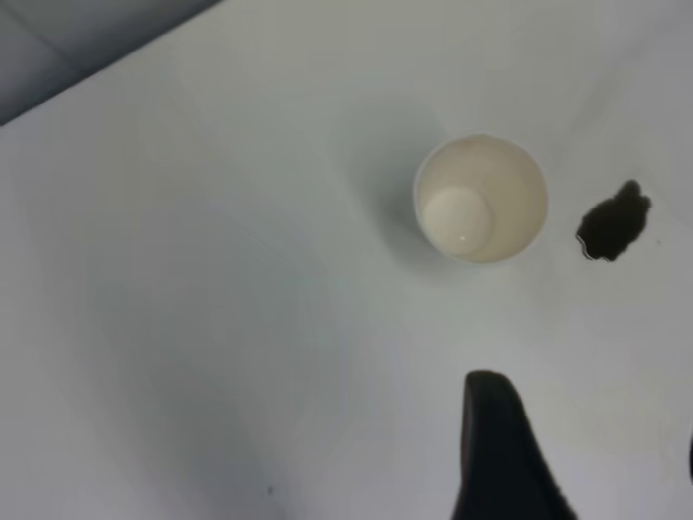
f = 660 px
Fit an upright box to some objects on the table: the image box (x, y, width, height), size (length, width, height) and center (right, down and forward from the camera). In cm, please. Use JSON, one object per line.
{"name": "white paper cup", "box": [414, 134, 134, 130], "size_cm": [9.4, 9.1, 5.1], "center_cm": [10.2, -4.5, 52.3]}

